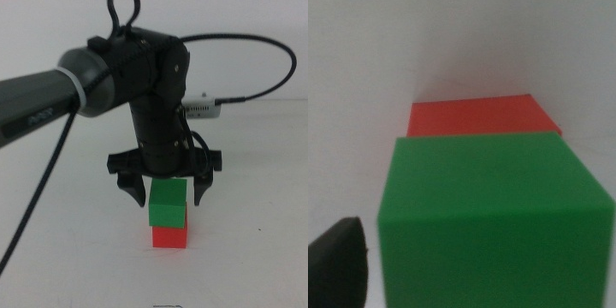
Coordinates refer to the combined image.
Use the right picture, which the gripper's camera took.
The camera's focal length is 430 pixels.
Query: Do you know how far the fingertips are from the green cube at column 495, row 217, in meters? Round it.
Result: About 0.04 m
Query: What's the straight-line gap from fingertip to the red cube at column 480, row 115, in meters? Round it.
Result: About 0.05 m
